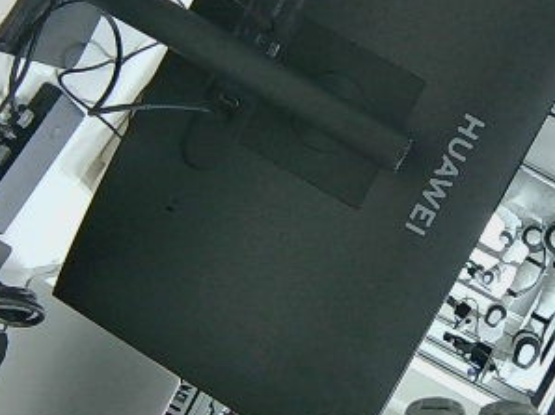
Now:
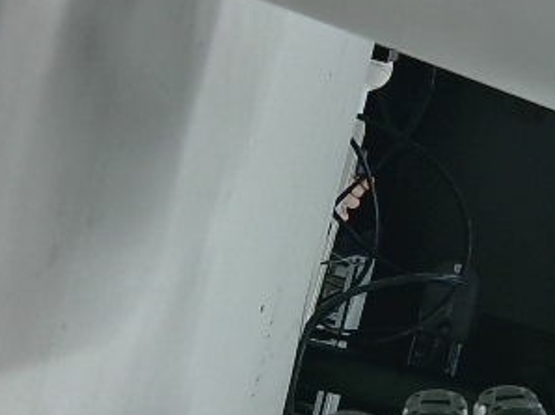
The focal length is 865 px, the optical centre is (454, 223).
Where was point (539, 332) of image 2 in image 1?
[353, 46]
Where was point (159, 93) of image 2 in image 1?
out of view
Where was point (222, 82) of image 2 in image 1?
out of view
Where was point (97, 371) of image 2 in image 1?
out of view
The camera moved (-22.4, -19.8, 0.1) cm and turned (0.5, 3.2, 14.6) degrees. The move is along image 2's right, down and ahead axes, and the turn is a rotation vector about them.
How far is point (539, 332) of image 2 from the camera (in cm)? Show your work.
In image 1: (353, 46)
Lens distortion: small
With the camera's turn undone = (353, 46) rotated by (-0.5, -3.2, -14.6) degrees = (263, 90)
Shift in x = 263 − 539 = -276 px
Pixels from centre = 263 − 454 = -191 px
Depth = (focal length × move right − pixels from centre × move ahead) ÷ shift = (865 × (-22.4) − (-191) × 0.1) ÷ (-276) = (-19376 − (-19.1)) ÷ (-276) = -19356.9 ÷ (-276) = 70.1 cm
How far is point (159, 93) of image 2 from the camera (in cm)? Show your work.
In image 1: out of view, so can't triangulate
Depth by eye ≈ 19.8 cm
